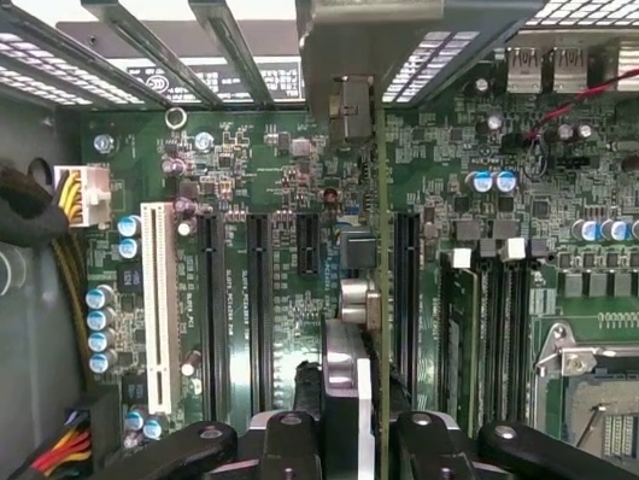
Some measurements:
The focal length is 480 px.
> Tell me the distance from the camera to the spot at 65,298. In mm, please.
196
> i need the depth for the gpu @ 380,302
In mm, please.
121
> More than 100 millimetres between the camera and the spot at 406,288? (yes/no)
yes
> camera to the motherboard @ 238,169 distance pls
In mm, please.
197
